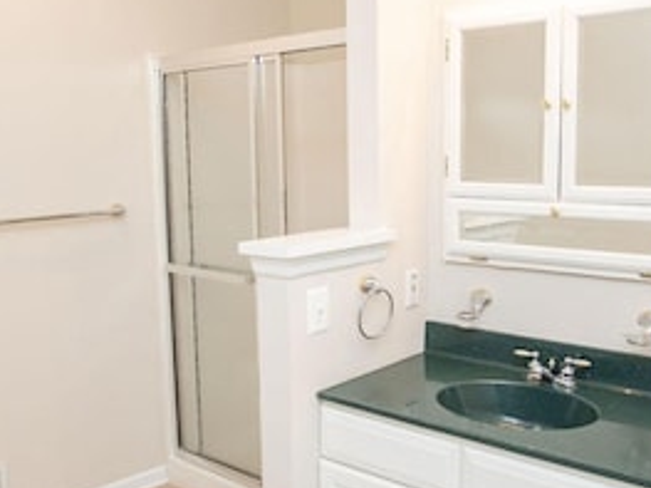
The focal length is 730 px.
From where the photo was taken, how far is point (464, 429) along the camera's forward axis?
1.77 m

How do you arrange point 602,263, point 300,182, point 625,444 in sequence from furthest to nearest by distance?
point 300,182
point 602,263
point 625,444

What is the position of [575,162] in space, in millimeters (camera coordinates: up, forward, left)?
(227, 2050, -700)

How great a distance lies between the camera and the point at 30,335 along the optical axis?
9.26ft

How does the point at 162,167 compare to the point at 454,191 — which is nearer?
the point at 454,191

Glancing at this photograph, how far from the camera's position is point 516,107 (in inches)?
85.0

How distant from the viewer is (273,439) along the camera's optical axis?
2071mm

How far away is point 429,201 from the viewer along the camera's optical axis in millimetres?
2410

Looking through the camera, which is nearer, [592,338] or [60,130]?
[592,338]

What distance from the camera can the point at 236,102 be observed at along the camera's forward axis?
2947 mm

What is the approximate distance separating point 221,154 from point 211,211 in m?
0.25

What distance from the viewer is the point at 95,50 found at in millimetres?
2951

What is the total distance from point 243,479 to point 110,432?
61 centimetres

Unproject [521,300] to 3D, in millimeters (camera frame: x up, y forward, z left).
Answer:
(-177, 2248, -603)

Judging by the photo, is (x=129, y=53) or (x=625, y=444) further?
(x=129, y=53)

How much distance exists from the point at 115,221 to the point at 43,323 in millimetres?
503

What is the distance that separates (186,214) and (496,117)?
1.51 metres

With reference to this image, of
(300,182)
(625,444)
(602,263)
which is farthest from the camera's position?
(300,182)

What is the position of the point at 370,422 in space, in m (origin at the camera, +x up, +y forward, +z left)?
(-0.48, 1.95, -0.12)

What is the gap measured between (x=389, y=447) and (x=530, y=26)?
124cm

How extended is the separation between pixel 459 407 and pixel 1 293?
68.3 inches

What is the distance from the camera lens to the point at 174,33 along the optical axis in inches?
127

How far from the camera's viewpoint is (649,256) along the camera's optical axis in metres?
1.96
